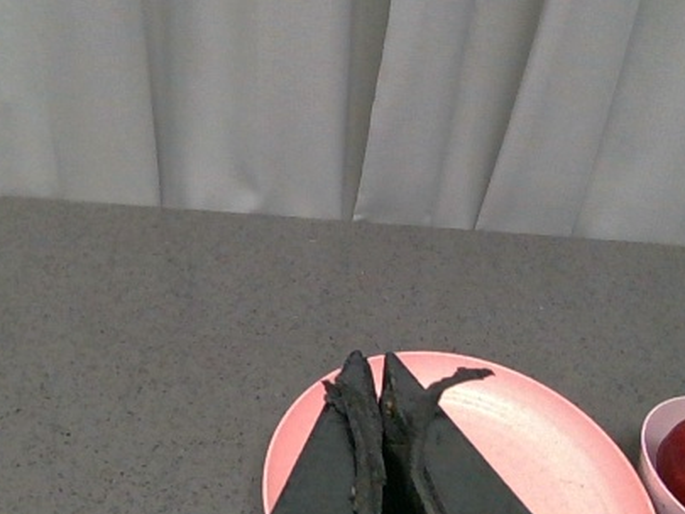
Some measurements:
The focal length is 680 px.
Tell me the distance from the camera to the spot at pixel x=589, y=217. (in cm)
Depth: 70.8 cm.
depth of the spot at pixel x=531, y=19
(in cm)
59.3 cm, roughly.
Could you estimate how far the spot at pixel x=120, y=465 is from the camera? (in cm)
42.2 cm, roughly.
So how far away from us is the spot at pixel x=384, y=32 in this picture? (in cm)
Maybe 59.9 cm.
